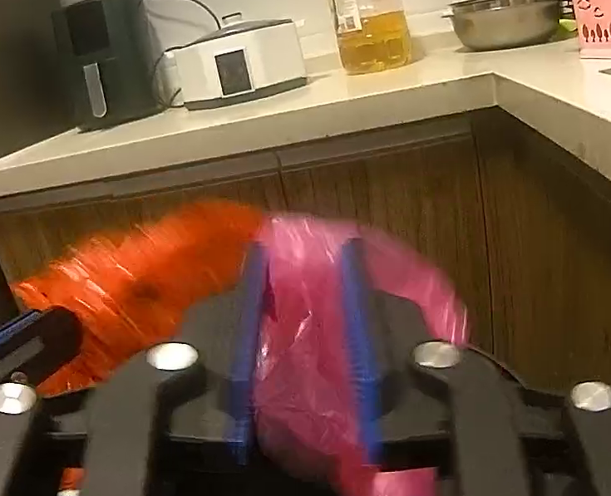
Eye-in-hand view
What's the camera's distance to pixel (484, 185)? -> around 73.4 centimeters
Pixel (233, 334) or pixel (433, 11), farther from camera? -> pixel (433, 11)
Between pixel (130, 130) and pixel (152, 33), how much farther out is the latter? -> around 30.6 centimeters
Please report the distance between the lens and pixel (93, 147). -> around 79.6 centimeters
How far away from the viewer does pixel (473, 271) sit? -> around 79.8 centimeters
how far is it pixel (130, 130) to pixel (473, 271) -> around 64.8 centimeters
